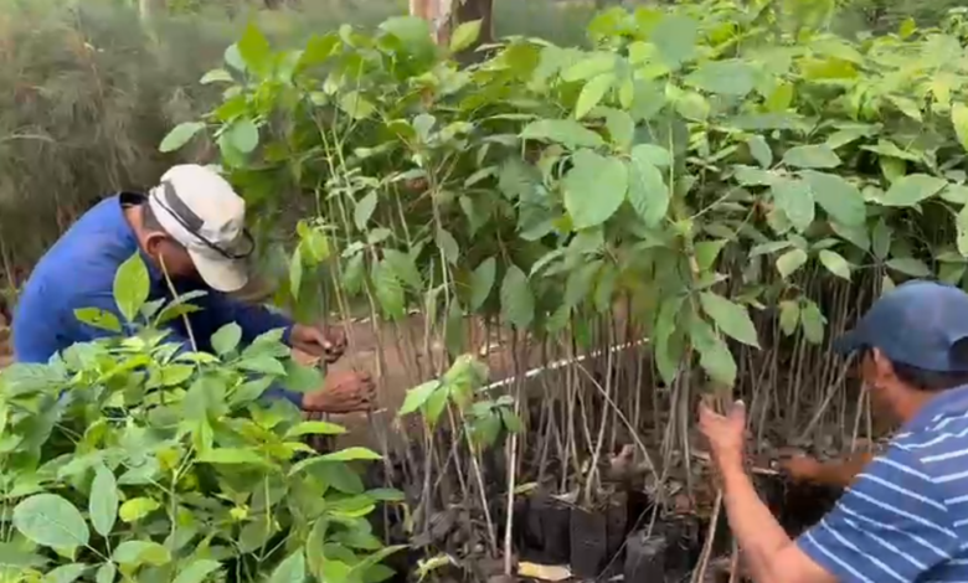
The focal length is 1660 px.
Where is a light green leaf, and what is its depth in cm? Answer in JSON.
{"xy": [562, 133], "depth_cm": 296.3}
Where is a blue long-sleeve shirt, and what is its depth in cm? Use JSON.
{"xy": [94, 289], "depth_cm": 371.1}
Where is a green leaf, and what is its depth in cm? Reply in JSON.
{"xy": [647, 186], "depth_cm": 283.9}
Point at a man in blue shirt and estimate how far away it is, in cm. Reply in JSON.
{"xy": [189, 259], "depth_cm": 373.0}
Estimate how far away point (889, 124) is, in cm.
344.6
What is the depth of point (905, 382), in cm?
293.7
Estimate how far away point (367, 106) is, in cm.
328.2
